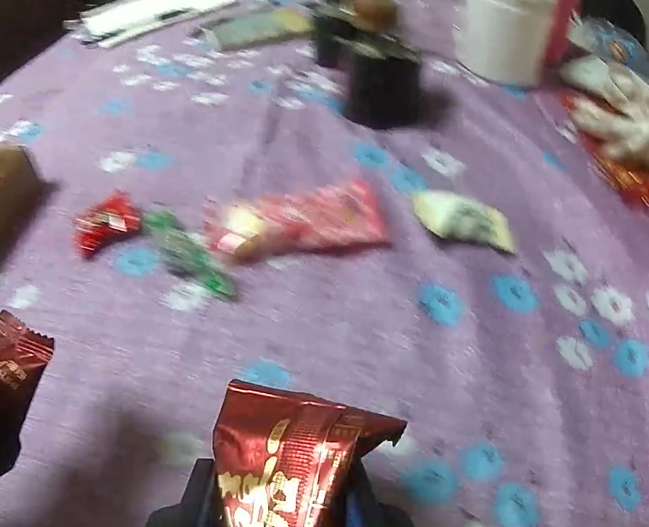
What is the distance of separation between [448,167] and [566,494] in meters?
0.208

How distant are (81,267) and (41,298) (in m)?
0.030

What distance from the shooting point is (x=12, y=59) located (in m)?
1.099

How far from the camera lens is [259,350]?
0.641 feet

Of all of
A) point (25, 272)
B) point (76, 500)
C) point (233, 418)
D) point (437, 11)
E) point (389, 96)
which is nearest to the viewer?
point (233, 418)

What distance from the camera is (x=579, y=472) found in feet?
0.519

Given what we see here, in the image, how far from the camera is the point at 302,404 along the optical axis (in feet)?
0.363

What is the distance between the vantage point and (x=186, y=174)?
275 mm

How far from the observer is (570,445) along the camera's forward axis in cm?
16.7

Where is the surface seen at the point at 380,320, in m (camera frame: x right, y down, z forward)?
(0.027, 0.027, 0.206)

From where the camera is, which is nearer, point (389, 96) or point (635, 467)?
point (635, 467)

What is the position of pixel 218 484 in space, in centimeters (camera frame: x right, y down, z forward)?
(-2.6, 5.5, 9.7)

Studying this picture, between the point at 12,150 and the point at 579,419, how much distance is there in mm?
393

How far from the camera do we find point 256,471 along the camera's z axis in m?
0.096

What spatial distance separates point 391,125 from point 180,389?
0.224 meters

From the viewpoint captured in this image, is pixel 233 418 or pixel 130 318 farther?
pixel 130 318

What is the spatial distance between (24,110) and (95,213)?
0.844 ft

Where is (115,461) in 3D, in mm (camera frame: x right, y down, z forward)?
(-90, 83, 158)

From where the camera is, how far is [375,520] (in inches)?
3.23

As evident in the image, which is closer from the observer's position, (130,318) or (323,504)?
(323,504)

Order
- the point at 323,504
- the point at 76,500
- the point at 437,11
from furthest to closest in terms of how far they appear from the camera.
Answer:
the point at 437,11, the point at 76,500, the point at 323,504

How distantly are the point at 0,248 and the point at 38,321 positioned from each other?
3.40 inches

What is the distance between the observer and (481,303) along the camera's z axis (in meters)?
0.215
